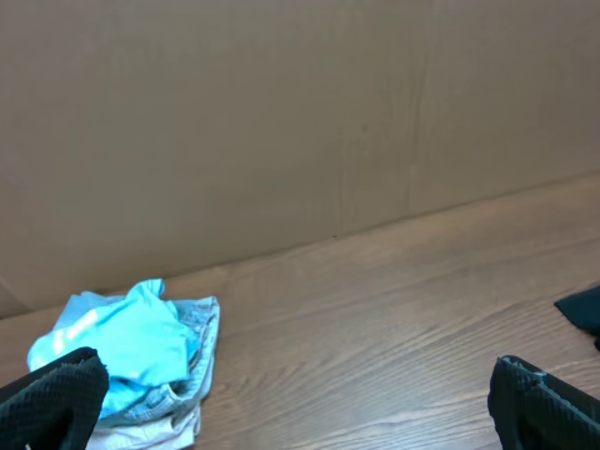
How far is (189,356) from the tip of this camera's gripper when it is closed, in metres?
0.55

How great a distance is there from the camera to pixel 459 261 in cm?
80.2

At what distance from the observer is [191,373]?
626mm

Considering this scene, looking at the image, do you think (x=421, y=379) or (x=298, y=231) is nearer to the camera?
(x=421, y=379)

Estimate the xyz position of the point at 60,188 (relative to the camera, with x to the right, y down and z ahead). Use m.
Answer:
(-0.391, -0.060, 0.658)

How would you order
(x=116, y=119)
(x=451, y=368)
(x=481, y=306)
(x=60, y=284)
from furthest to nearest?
(x=60, y=284)
(x=481, y=306)
(x=451, y=368)
(x=116, y=119)

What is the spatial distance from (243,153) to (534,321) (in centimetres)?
57.8

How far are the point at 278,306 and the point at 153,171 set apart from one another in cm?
33.0

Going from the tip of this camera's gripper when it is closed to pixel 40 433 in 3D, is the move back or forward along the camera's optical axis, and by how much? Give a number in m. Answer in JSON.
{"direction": "back", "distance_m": 0.020}

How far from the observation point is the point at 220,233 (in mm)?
801

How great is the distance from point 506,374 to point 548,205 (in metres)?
0.94

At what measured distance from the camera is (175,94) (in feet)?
1.95

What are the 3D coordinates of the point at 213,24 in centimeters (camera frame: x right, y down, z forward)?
(-11.6, -26.9, 54.1)

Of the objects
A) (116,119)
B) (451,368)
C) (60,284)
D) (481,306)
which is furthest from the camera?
(60,284)

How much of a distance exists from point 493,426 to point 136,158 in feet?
2.23

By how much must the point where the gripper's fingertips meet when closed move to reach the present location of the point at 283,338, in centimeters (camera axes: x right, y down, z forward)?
(-2.9, 16.7, 62.5)

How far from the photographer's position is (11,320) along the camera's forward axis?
2.642 ft

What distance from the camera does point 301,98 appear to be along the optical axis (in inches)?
25.27

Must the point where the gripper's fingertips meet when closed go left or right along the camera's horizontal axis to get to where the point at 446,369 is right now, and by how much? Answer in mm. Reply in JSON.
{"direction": "right", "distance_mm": 238}

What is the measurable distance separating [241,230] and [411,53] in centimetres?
44.0

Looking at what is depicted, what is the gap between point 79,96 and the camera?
1.859ft

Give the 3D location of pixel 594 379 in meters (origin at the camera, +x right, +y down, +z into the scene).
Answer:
(0.453, 0.238, 0.618)

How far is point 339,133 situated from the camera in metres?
0.70

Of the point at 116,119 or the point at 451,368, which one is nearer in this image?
the point at 116,119

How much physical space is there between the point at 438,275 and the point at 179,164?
51.9cm

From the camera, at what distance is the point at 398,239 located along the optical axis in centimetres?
85.8

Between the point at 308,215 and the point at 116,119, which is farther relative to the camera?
the point at 308,215
